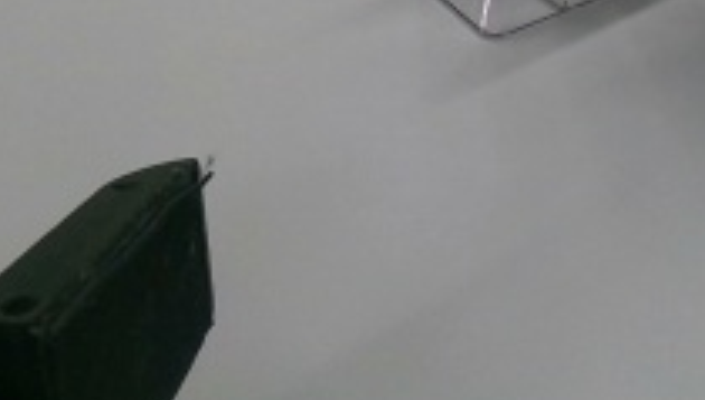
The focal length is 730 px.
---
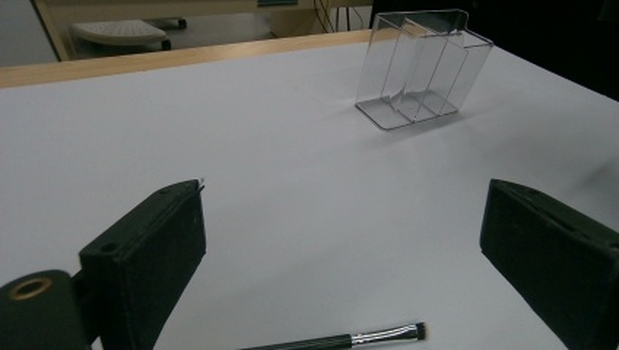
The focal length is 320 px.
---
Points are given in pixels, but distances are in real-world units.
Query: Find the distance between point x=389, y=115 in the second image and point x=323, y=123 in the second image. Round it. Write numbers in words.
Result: seven centimetres
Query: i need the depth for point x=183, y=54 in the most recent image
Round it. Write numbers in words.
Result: forty-five centimetres
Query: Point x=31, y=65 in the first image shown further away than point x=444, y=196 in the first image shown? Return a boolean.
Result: true
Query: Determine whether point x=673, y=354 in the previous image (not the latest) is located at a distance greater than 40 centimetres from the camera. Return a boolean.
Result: false
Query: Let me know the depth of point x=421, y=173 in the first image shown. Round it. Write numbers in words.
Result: twenty-five centimetres
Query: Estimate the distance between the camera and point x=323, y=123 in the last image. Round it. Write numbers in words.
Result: thirty-three centimetres
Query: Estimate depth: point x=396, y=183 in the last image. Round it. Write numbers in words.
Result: twenty-eight centimetres
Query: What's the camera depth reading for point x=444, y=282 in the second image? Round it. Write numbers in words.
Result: twenty-one centimetres
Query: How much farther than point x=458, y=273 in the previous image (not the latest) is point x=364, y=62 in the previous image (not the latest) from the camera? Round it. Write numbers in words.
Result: seven centimetres
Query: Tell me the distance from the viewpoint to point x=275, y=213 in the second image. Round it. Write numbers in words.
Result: twenty-four centimetres
